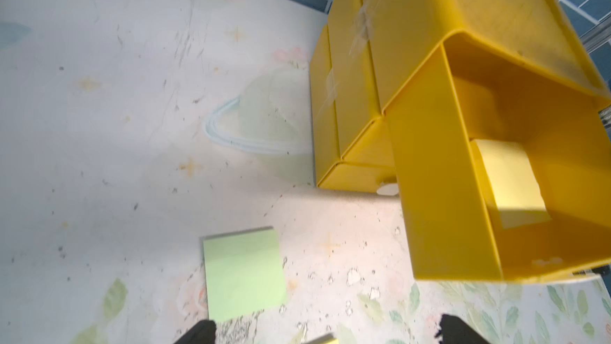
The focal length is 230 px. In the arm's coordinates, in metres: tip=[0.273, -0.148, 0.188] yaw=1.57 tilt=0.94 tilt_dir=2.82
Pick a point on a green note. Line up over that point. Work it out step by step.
Green note: pixel (243, 272)
Spot straight below the gripper: (258, 306)
Error right in the image ≈ -0.019 m
Error up in the image ≈ 0.031 m
Image right, in the arm's axes = (cos(yaw), sin(yaw)) = (cos(1.57), sin(1.57)) = (0.001, 1.000)
Image up, in the arm's axes = (-sin(yaw), cos(yaw)) = (-1.000, 0.001)
Move = error right × image right + error up × image up = -0.019 × (0.001, 1.000) + 0.031 × (-1.000, 0.001) = (-0.031, -0.019) m
Goal = tip + move = (0.273, -0.148) + (-0.031, -0.019) = (0.242, -0.167) m
Length of the move = √((-0.031)² + (-0.019)²) = 0.036 m
Lined up before the move (within 0.02 m)? 0.036 ≥ 0.02, so no
